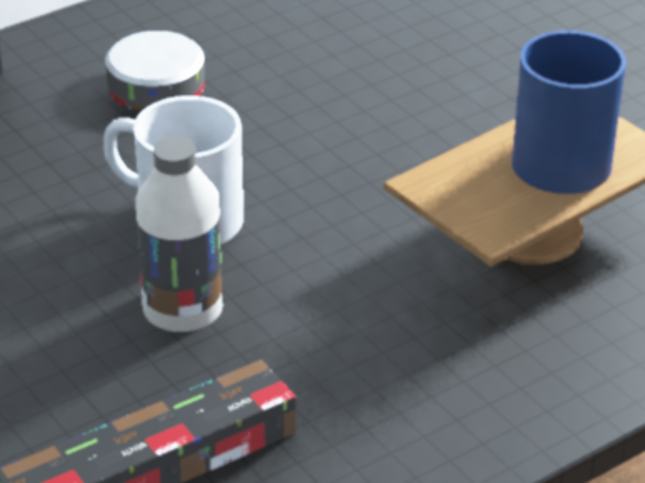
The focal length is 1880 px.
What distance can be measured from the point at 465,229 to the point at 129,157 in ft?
1.074

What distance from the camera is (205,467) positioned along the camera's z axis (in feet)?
4.213

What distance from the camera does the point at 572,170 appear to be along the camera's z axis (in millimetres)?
1423

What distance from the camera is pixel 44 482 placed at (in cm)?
123.0

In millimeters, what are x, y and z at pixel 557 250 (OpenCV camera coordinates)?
(183, 7, 1470)

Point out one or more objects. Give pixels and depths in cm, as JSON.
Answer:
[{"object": "mug", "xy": [567, 117], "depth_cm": 139.4}, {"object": "can", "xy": [154, 69], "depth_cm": 162.1}, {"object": "bottle", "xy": [179, 240], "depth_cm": 135.0}, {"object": "box", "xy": [144, 453], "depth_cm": 125.2}]

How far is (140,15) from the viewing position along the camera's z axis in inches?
69.13

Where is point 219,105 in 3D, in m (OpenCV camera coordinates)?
(-0.081, -0.107, 1.481)

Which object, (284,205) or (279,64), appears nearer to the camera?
(284,205)

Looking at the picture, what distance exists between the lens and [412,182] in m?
1.447

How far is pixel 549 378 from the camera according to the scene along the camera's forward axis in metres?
1.366

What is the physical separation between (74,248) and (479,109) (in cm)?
38.6

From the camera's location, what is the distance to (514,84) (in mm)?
1669

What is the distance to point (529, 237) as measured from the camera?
1.394 meters

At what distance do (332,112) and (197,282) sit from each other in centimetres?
30.8

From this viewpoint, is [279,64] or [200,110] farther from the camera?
[279,64]

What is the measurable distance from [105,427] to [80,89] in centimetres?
47.1
